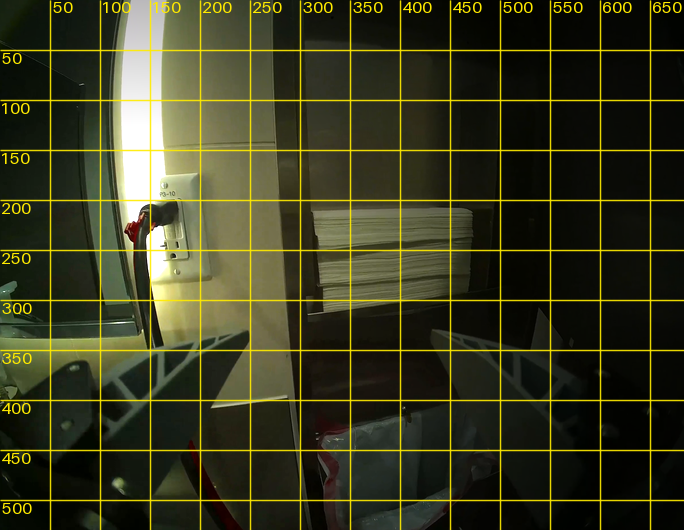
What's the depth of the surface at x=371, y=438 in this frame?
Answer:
532mm
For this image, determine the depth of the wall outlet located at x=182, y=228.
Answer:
292mm
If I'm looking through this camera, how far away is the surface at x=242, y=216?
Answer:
325mm
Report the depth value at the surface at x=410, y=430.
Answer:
552mm
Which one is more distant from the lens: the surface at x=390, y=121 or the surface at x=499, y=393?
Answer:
the surface at x=390, y=121
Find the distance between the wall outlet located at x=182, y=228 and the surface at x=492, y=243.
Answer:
429mm
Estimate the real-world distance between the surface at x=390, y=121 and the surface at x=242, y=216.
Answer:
275mm
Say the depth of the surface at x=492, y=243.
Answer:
417mm
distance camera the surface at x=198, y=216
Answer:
299mm
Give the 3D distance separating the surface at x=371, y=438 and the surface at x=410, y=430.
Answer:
86mm
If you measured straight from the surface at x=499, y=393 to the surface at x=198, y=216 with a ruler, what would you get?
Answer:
318mm
